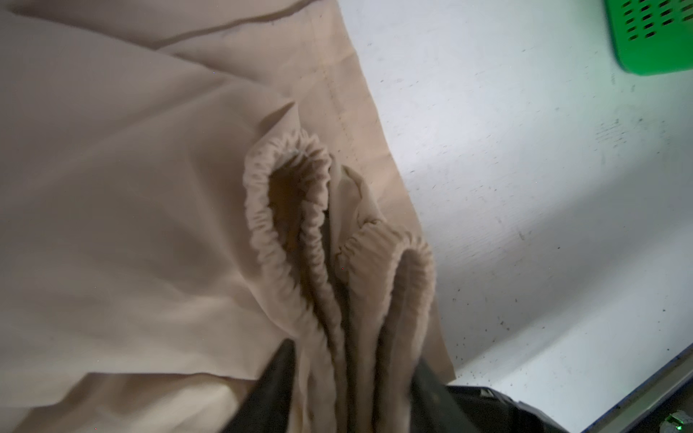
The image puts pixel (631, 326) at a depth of 280 millimetres.
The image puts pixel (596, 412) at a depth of 275 millimetres.
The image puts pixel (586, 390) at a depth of 269 millimetres.
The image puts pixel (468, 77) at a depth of 208 millimetres.
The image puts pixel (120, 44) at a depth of 138 millimetres.
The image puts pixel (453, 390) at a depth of 181 millimetres.
